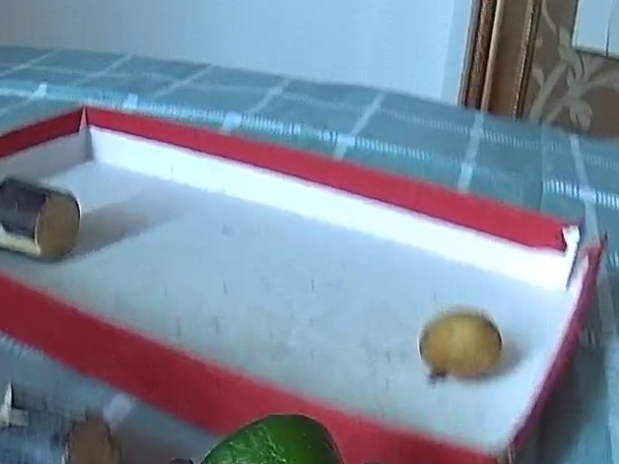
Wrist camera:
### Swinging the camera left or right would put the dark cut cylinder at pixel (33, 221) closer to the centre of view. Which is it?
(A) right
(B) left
(B) left

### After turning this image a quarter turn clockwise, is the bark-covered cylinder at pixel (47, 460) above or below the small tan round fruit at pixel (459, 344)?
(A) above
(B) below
(A) above

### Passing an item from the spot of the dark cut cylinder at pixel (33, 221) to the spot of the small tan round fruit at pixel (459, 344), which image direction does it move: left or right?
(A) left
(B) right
(B) right

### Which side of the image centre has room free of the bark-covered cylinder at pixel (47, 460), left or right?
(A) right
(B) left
(A) right

